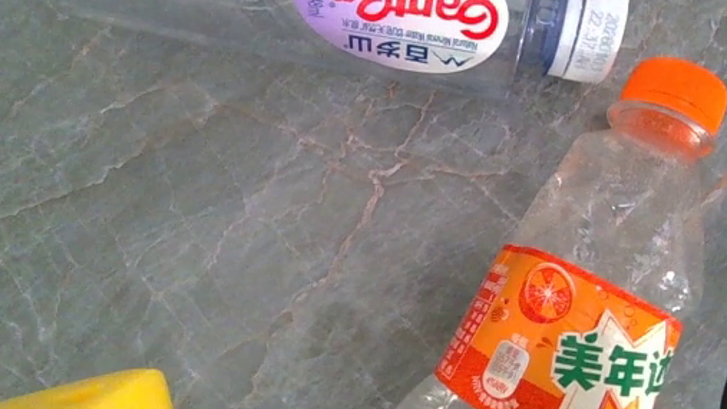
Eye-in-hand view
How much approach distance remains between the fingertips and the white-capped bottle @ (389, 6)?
I'd say 9.1 cm.
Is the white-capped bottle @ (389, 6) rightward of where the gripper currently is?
No
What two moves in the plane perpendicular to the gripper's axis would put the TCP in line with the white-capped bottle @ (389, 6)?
Move the gripper 1.6 cm left and 4.6 cm up.
